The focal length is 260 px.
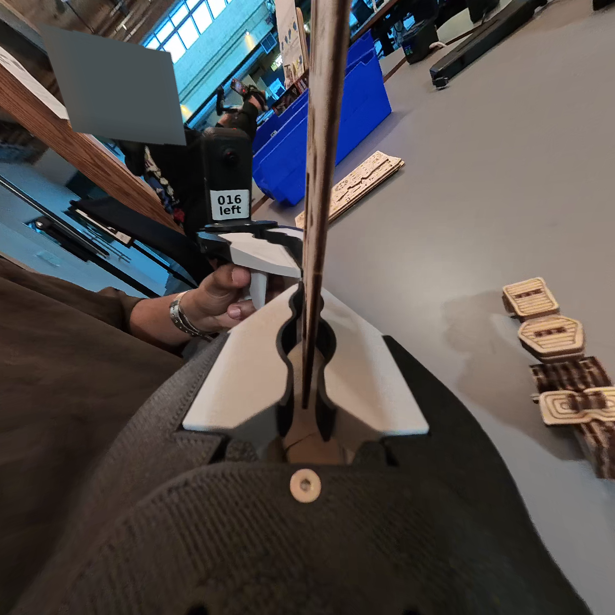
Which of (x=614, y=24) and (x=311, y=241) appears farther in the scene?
(x=614, y=24)

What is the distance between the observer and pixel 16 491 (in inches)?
5.96

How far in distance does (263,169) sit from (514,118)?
36.9cm

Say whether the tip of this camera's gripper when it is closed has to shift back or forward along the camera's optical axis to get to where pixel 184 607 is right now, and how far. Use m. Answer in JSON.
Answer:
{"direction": "back", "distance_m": 0.116}

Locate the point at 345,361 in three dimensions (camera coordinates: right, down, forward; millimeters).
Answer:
(12, 17, 83)

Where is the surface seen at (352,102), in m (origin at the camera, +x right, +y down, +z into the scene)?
(0.082, -0.374, 0.470)

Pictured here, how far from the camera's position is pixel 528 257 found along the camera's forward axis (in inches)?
6.47

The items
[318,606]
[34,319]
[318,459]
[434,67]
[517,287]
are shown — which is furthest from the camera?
[434,67]

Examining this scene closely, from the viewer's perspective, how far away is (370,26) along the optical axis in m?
2.159

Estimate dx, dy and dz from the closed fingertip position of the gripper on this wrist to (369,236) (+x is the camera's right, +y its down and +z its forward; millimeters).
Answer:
(71, -67, 141)

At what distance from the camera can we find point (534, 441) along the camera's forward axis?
0.372 feet

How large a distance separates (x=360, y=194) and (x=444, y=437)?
0.345 m

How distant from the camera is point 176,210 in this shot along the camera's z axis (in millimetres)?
1059

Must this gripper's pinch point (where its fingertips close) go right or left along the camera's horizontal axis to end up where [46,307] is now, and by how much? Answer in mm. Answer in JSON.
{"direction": "left", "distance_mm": 259}

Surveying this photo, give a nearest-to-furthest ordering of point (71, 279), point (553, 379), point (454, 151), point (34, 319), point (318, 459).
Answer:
point (553, 379) → point (318, 459) → point (34, 319) → point (454, 151) → point (71, 279)

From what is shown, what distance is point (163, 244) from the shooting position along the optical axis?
1.074 meters

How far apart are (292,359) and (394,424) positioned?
7.36 inches

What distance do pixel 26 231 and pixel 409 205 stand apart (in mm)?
5083

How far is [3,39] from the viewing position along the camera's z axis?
3.027 metres

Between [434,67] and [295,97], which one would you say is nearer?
[434,67]

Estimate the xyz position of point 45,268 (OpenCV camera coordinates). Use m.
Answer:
(-3.378, -0.497, 3.320)

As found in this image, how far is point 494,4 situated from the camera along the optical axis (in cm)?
48.9

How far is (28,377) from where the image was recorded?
0.200 meters

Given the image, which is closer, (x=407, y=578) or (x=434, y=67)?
(x=407, y=578)

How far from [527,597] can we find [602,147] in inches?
10.59

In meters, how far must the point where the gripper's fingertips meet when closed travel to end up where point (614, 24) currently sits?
0.403

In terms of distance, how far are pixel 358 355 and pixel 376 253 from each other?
203 millimetres
